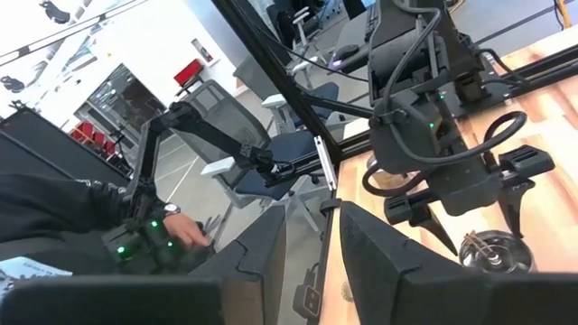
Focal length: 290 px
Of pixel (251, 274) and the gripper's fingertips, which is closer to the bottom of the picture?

Pixel (251, 274)

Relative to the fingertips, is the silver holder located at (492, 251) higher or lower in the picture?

Lower

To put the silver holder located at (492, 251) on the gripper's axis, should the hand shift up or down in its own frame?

Down

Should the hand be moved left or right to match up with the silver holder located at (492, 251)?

Right

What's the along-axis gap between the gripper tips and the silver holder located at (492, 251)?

20.3 centimeters

